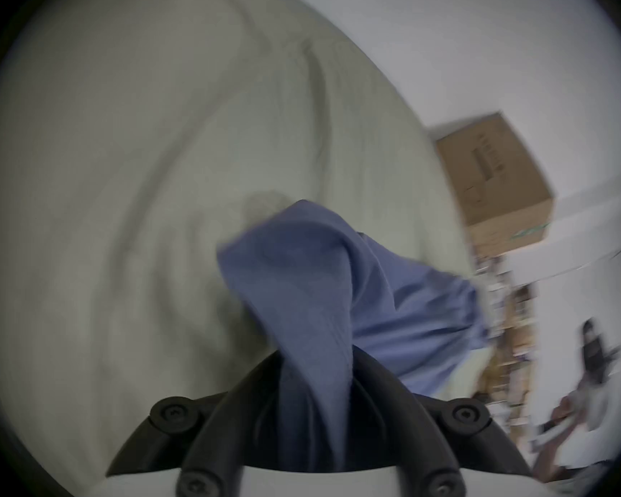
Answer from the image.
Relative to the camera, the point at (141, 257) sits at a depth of 8.1 centimetres.
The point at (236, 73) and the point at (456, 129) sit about 128.2 centimetres from each other.
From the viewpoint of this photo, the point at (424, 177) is 47.0 centimetres away.
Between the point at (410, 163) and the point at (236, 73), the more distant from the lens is the point at (410, 163).
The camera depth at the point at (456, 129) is 85.0 centimetres.
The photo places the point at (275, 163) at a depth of 14.7 centimetres.
